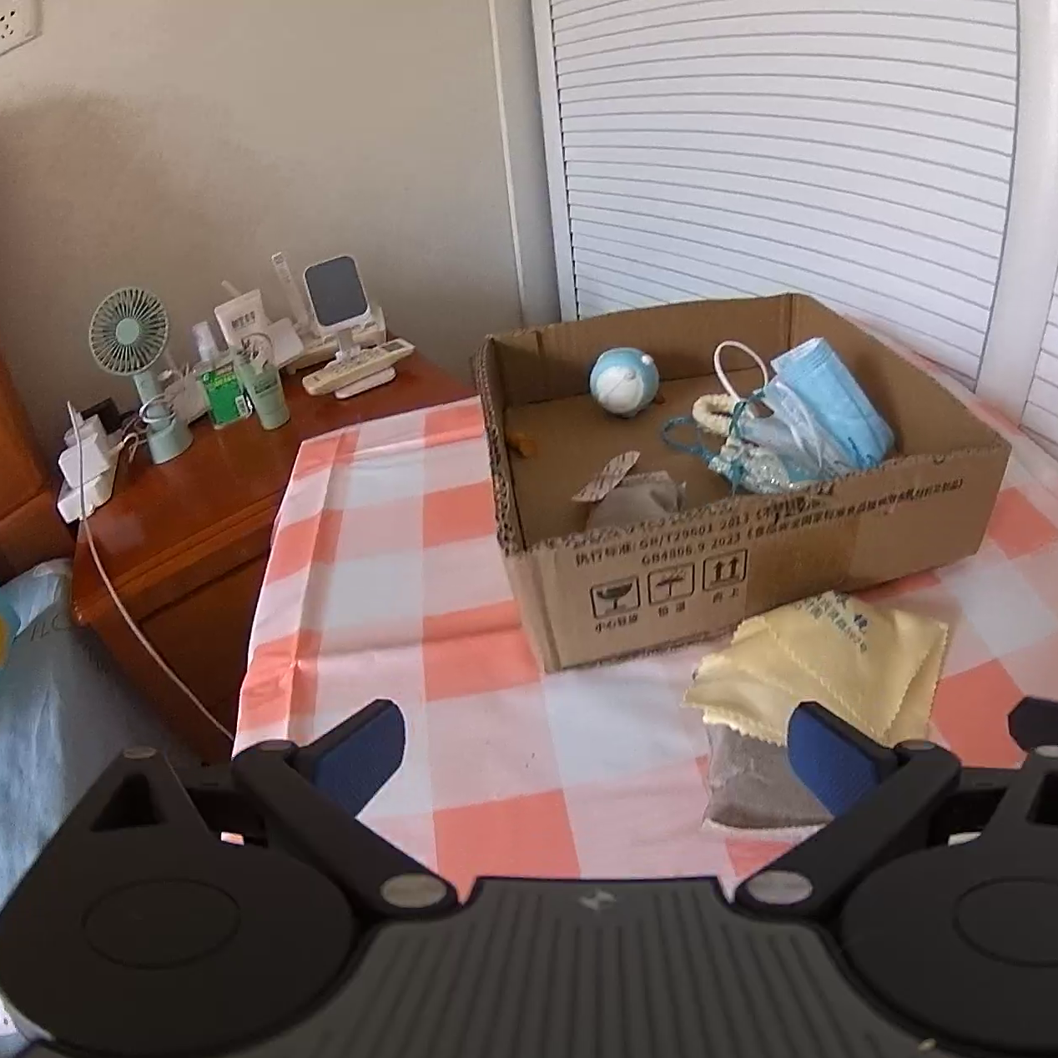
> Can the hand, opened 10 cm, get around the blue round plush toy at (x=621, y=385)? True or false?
true
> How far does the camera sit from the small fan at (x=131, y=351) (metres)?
0.521 m
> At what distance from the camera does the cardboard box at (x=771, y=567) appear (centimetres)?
26.4 cm
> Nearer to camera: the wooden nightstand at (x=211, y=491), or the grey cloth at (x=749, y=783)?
the grey cloth
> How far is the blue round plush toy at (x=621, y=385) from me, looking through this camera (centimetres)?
39.3 cm
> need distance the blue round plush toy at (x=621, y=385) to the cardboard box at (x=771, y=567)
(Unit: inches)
7.2 in
